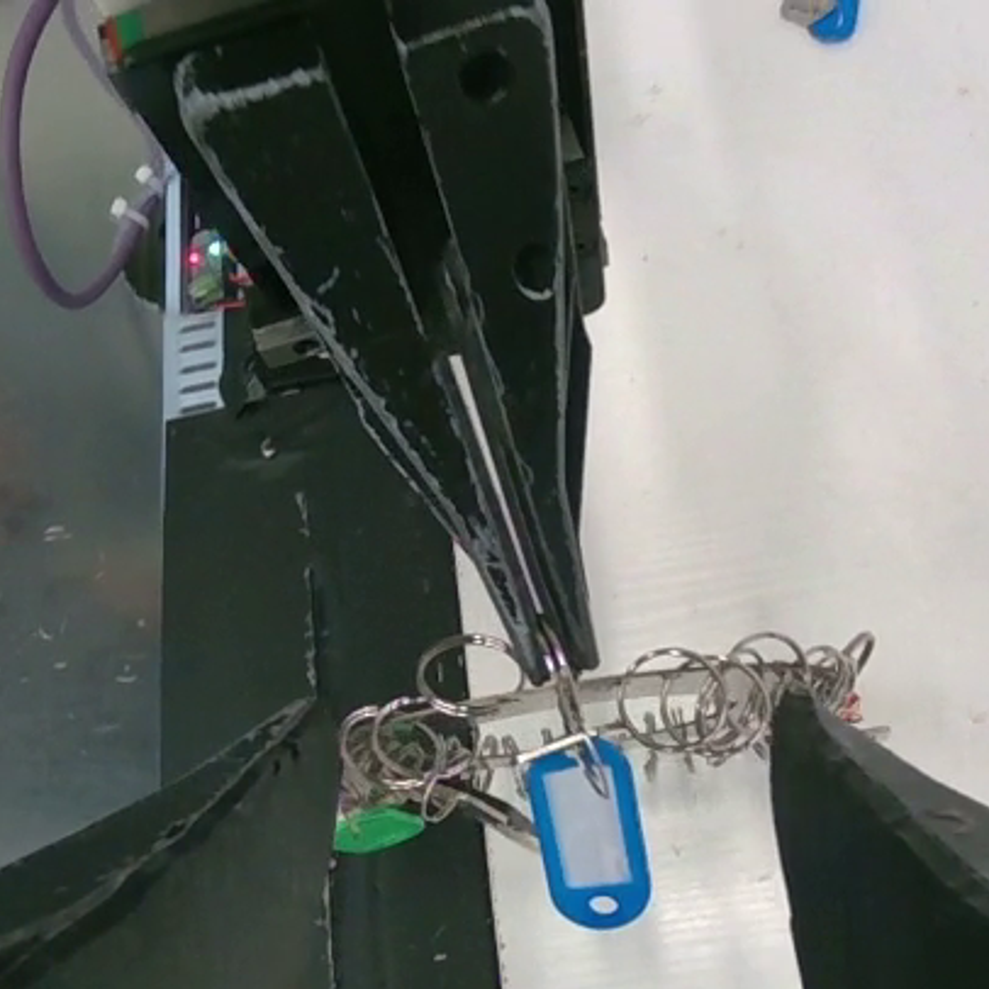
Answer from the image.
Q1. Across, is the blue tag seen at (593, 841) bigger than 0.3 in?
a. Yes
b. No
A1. a. Yes

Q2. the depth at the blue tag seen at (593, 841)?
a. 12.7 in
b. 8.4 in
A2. b. 8.4 in

